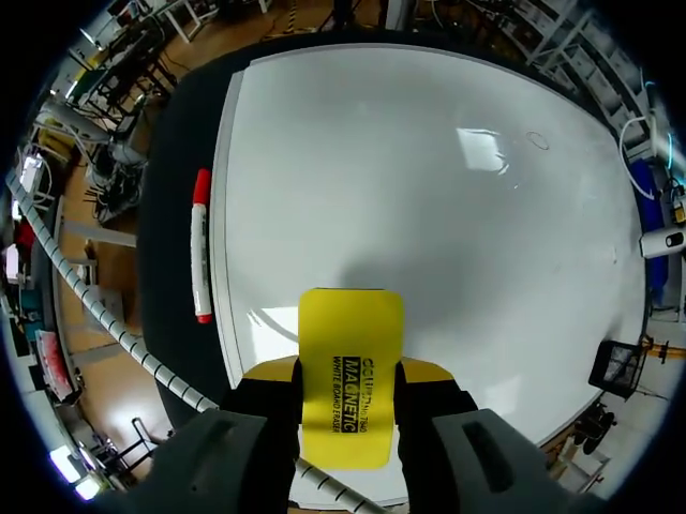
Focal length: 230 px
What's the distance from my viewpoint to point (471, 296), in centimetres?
16.9 cm
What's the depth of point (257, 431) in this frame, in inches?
1.7 in
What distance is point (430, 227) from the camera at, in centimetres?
17.3 cm
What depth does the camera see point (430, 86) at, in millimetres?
184 mm
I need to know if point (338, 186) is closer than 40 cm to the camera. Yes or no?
Yes
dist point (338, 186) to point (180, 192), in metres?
0.166 m
